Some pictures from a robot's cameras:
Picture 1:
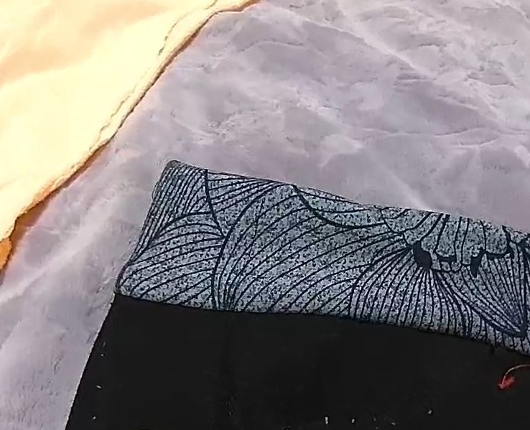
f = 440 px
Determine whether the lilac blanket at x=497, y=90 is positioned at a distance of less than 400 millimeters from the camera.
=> Yes.
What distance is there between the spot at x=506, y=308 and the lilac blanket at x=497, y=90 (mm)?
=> Roughly 139 millimeters.
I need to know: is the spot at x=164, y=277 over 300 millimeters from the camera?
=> No.
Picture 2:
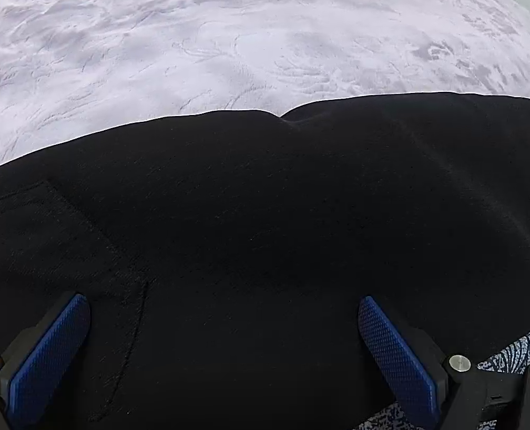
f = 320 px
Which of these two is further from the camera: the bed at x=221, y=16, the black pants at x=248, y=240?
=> My answer is the bed.
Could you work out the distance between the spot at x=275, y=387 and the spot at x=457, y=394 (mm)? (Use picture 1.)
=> Straight line: 56 millimeters.
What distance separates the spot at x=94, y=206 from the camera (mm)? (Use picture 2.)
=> Roughly 113 millimeters from the viewpoint.
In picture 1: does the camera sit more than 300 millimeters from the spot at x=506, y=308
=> No.
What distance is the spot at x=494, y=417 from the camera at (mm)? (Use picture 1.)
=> Roughly 109 millimeters from the viewpoint.
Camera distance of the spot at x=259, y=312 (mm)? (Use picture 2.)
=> Somewhere near 110 millimeters.
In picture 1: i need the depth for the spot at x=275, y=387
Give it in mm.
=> 124 millimeters.
